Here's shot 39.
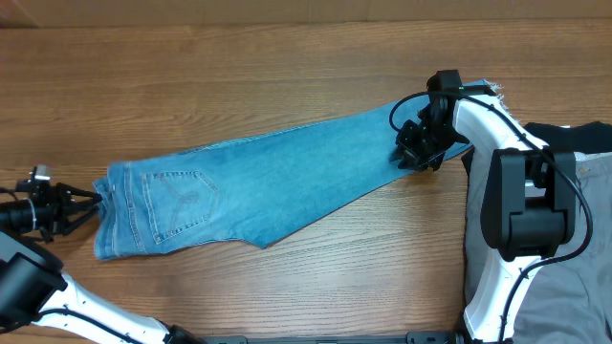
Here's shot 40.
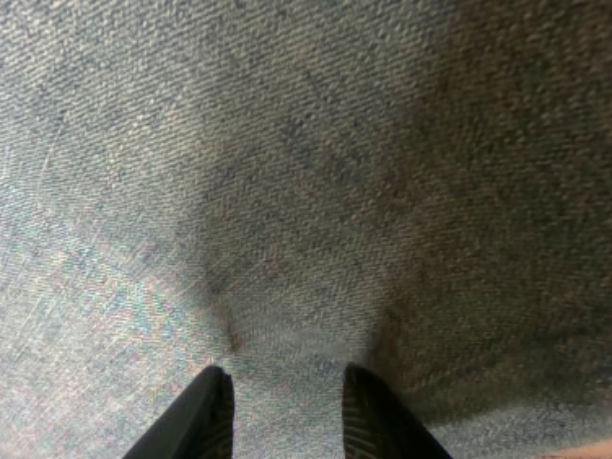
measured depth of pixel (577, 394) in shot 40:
9.0 cm
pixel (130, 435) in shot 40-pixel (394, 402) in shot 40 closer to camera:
Pixel (394, 402) in shot 40
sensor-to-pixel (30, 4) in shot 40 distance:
7.4 cm
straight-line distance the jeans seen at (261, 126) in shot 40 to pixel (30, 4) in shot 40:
3.9 cm
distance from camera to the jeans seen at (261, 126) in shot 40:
7.5 cm
